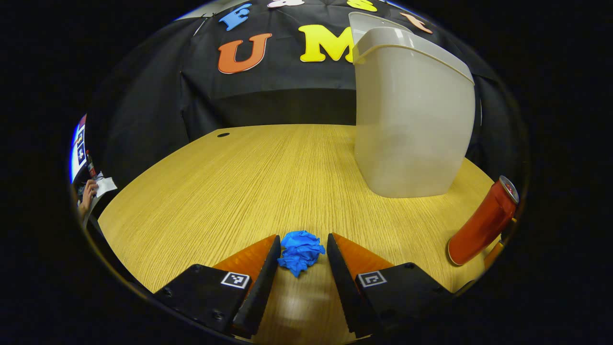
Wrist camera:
Depth to the light wooden table at (230, 191), please.

Roughly 21.9 centimetres.

Estimate depth: the spot at pixel (405, 138).

It's about 15.3 centimetres away.

Tell me if the spot at pixel (316, 145) is nearer to the camera than 17 centimetres.

nope

Quick one: depth of the spot at pixel (317, 273)?

About 11.6 centimetres.

Need depth of the spot at pixel (320, 287) from the camera.

Roughly 10.1 centimetres from the viewpoint.

